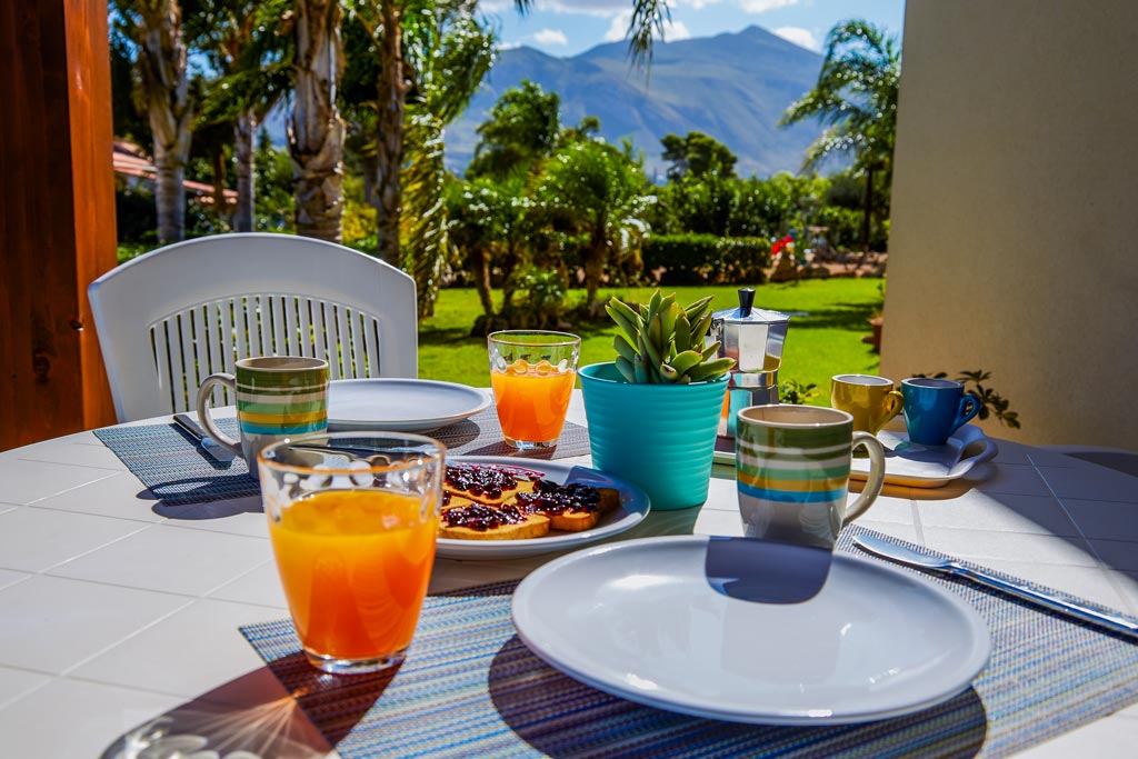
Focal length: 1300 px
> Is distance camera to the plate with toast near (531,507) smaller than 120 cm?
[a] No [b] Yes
b
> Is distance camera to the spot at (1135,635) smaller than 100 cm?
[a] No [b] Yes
b
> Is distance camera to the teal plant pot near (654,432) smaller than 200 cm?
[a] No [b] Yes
b
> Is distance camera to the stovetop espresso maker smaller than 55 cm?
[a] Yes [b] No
b
